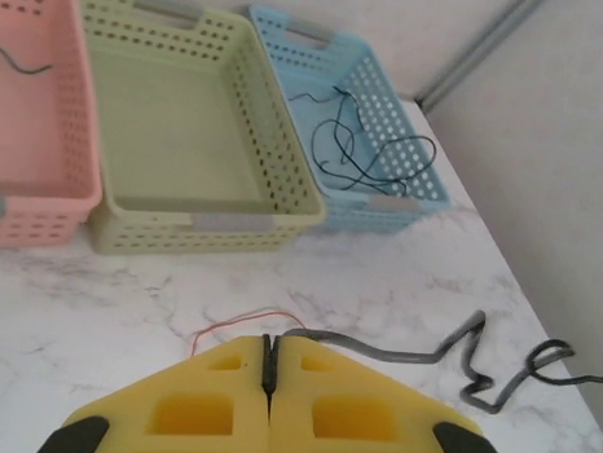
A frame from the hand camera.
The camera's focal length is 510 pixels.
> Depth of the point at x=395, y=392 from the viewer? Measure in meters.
0.074 meters
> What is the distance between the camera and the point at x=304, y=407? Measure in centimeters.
7.0 centimeters
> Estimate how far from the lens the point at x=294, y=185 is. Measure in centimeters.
52.0 centimeters
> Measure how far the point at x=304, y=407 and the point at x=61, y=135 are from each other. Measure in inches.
17.9 inches
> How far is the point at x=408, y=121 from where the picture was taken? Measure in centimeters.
67.7 centimeters
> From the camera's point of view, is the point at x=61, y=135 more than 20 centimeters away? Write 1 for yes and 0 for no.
1
